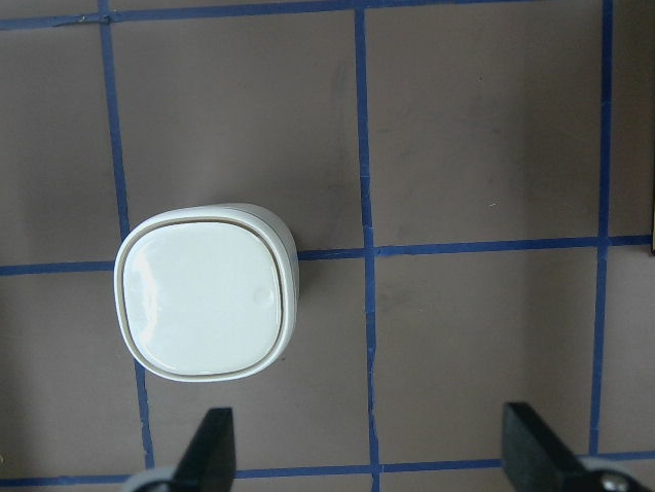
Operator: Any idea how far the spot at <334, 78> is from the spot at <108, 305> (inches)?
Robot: Approximately 12.6 inches.
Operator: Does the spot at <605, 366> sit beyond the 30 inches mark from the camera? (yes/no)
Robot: No.
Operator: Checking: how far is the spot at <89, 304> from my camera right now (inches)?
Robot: Approximately 19.2 inches.
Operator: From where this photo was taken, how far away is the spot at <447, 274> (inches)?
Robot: Approximately 18.9 inches.
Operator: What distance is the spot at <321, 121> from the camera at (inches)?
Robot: Approximately 18.0 inches.
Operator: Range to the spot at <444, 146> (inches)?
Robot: Approximately 18.1 inches.
